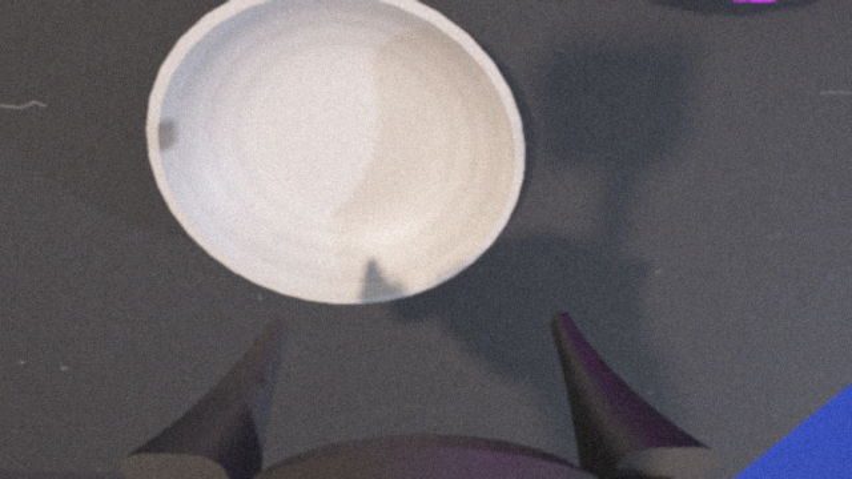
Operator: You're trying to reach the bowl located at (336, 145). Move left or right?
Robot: Left.
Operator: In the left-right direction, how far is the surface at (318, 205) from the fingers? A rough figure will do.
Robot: 4 cm left.
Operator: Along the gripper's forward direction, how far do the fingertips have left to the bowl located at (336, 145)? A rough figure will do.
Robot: 6 cm.
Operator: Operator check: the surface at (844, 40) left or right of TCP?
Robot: Right.
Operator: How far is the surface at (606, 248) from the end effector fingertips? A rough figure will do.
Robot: 12 cm.
